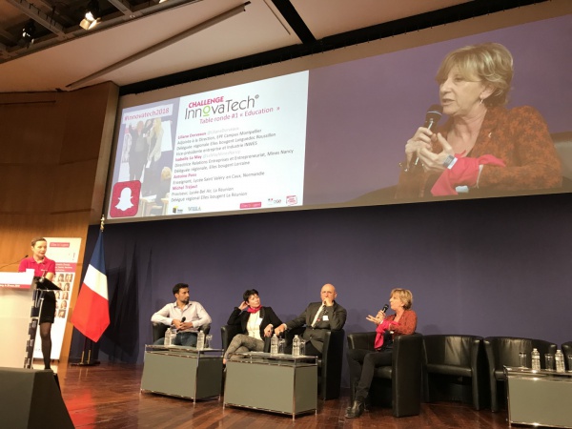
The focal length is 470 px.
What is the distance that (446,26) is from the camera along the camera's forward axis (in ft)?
16.6

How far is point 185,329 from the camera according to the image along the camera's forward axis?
15.5ft

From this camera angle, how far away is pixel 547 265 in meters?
4.36

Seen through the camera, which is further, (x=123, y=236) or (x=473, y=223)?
(x=123, y=236)

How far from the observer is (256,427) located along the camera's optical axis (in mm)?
2934

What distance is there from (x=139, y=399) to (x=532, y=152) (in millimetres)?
3960

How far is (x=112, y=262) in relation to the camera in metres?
6.87

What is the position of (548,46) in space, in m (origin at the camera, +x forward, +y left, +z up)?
(4.45, -2.46, 1.57)

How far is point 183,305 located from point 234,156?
1.89 meters

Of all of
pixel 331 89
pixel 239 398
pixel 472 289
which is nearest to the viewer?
pixel 239 398

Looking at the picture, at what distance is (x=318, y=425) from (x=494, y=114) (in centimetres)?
330

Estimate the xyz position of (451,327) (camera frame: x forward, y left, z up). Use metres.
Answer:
(4.62, -1.61, -1.10)

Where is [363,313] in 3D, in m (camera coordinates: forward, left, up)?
(5.04, -0.82, -1.05)

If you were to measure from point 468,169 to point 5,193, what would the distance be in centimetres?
666

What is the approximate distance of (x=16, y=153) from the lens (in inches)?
293

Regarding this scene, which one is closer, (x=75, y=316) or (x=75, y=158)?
(x=75, y=316)

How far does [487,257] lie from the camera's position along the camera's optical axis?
15.1ft

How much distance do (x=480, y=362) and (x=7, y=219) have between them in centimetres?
677

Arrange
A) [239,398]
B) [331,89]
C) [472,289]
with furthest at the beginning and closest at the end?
[331,89], [472,289], [239,398]

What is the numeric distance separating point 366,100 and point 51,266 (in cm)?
361

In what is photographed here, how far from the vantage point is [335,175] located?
17.1 feet

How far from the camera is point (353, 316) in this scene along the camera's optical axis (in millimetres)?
5086

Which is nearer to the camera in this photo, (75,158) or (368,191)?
(368,191)
